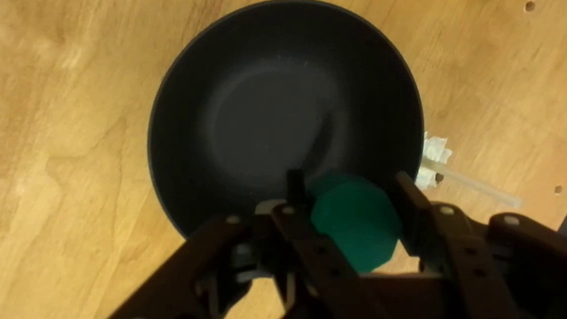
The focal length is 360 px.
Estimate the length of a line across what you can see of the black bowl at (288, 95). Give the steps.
Real size: about 15.9 cm
Edge pixels: (148, 138), (409, 71)
Size in pixels = sqrt((409 - 148)^2 + (138 - 71)^2) = 269 px
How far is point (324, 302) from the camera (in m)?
0.08
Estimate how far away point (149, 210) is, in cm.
27.9
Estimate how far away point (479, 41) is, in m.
0.31
